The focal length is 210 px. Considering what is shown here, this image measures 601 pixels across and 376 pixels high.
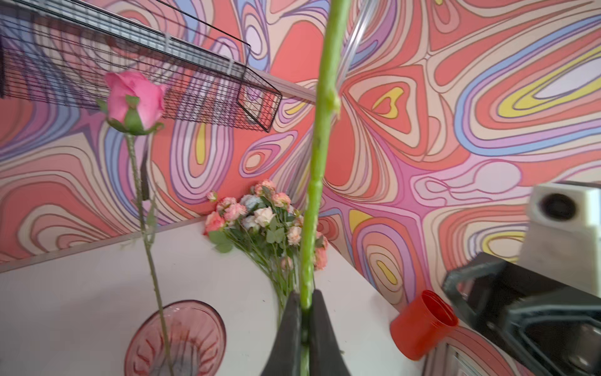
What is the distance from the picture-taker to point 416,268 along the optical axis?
71.0cm

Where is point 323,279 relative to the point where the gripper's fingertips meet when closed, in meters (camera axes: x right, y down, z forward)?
(0.070, 0.240, 0.597)

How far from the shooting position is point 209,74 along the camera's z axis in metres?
0.503

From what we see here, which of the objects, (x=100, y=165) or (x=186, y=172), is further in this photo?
(x=186, y=172)

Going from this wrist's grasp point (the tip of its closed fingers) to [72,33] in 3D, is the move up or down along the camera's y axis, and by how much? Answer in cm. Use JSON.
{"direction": "up", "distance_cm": 27.9}

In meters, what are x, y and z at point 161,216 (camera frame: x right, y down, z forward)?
(-0.414, 0.087, 0.616)

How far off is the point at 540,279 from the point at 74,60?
66.8cm

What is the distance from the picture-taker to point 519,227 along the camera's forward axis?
1.787 ft

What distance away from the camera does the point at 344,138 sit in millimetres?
835

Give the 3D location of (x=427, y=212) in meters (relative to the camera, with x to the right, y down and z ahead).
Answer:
(0.400, 0.083, 0.673)

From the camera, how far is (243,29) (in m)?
0.515

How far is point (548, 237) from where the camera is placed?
17.8cm

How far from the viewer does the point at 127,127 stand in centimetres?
20.8

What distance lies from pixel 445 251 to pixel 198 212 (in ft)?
2.633

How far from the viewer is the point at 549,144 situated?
19.51 inches

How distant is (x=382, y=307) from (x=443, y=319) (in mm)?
174

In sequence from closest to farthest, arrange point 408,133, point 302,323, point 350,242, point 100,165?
point 302,323 → point 100,165 → point 408,133 → point 350,242

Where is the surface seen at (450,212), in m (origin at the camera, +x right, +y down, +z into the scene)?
(0.446, 0.080, 0.634)

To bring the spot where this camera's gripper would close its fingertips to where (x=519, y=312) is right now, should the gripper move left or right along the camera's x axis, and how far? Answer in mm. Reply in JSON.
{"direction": "right", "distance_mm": 138}

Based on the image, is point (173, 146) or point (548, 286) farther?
point (173, 146)

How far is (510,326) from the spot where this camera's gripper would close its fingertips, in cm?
14.1

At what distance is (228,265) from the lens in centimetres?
59.1

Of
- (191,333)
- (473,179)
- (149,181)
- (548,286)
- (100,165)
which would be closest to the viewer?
(548,286)

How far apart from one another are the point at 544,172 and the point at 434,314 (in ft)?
1.418

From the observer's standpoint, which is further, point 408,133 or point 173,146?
point 408,133

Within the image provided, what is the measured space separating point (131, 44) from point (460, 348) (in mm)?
1130

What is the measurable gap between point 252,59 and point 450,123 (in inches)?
23.16
